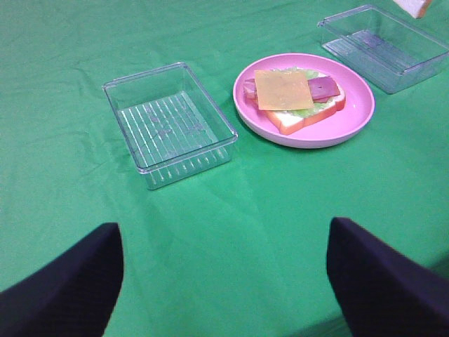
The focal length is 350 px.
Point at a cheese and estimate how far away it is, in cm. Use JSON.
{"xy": [283, 90], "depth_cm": 52.7}
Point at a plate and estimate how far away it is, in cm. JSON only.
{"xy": [334, 130], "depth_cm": 51.1}
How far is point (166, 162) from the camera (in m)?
0.418
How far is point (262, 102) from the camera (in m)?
0.515
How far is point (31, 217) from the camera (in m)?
0.420
